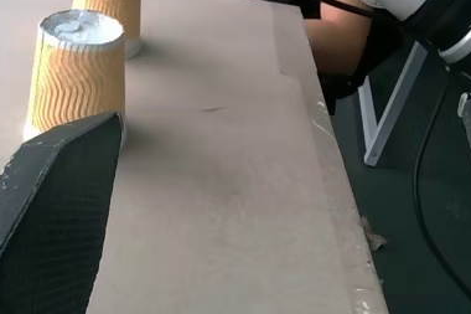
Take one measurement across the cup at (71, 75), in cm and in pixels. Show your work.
Actual span ≈ 5.6 cm
Opposite edges: (32, 75), (123, 75)
Span in the image = 123 − 32 = 91 px
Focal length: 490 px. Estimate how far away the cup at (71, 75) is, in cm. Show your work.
Distance from the camera = focal length × actual span ÷ span in the image = 490 × 5.6 ÷ 91 = 30.2 cm
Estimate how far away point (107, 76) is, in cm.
31.0
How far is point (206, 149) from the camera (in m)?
0.37
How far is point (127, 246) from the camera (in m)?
0.28
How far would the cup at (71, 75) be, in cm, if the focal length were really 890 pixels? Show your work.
Distance from the camera = focal length × actual span ÷ span in the image = 890 × 5.6 ÷ 91 = 54.8 cm
